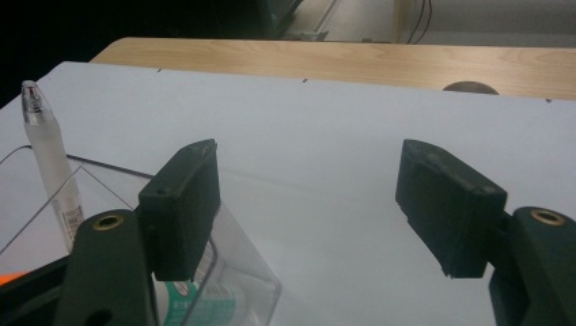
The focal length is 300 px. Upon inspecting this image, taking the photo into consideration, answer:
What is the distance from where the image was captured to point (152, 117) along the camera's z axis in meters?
0.32

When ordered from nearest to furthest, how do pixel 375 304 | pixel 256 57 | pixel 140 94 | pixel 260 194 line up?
pixel 375 304
pixel 260 194
pixel 140 94
pixel 256 57

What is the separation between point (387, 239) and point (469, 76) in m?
0.20

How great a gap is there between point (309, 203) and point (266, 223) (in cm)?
3.4

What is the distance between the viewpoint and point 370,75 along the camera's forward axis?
32.1 cm

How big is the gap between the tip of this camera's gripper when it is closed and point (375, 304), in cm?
9.9

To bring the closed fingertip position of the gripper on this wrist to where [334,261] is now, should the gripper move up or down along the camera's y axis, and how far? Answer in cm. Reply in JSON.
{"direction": "down", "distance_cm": 5.5}

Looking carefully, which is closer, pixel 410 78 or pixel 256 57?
pixel 410 78

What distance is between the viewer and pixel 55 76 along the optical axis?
16.69 inches

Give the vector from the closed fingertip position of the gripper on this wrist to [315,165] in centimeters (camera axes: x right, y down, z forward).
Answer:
(1.4, -0.5, 12.2)

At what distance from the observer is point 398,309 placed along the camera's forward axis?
162 mm

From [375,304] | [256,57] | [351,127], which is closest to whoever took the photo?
[375,304]

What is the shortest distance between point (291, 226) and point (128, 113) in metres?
0.24

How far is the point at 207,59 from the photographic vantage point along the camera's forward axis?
411 mm

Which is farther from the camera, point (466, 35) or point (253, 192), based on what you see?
point (466, 35)

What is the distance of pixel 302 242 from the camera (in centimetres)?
19.7

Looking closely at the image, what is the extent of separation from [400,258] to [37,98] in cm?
20.0

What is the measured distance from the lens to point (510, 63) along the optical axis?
29.1cm

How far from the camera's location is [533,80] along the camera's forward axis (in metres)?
0.27

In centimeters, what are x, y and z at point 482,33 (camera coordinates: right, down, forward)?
(94.4, -62.6, 141.6)

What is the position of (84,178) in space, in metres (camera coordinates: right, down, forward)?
(-0.100, 0.008, 0.145)

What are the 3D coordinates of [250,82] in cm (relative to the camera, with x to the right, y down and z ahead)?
(-4.0, -8.8, 32.2)

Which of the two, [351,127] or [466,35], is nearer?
[351,127]

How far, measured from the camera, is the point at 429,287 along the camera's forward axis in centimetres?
16.6

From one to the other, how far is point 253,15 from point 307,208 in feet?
4.57

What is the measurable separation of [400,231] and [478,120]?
0.12m

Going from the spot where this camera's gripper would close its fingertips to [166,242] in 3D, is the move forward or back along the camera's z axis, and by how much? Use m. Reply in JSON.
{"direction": "back", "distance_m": 0.040}
